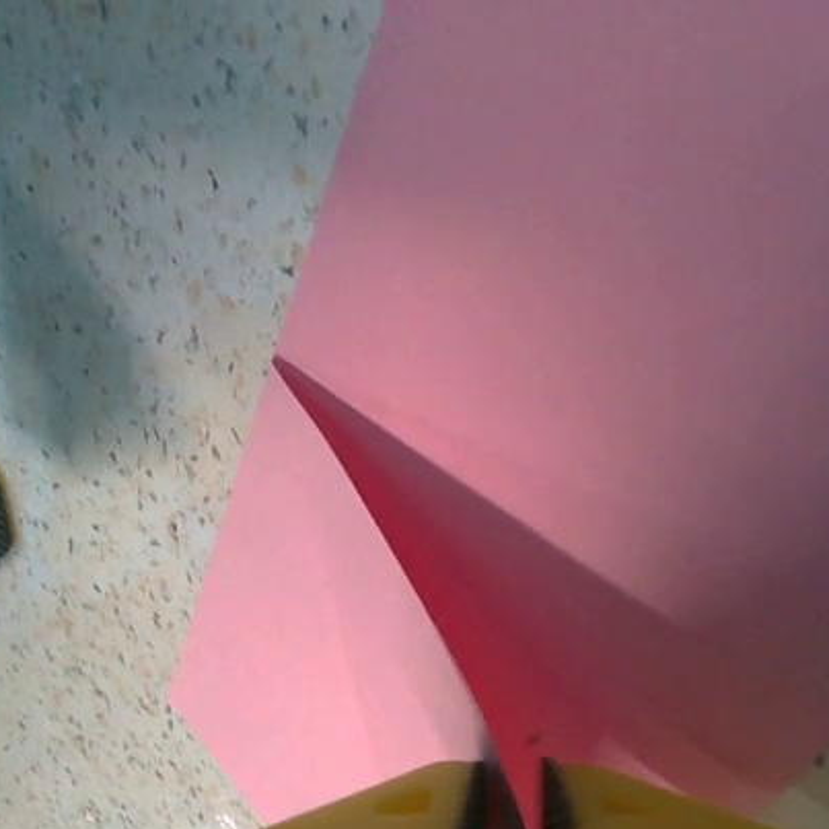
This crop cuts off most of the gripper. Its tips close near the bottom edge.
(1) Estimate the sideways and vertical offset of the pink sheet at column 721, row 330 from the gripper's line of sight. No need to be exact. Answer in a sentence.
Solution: Correction is 21 mm right and 51 mm up.
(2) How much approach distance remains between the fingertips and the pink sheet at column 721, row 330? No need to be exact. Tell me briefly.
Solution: 15 mm more.
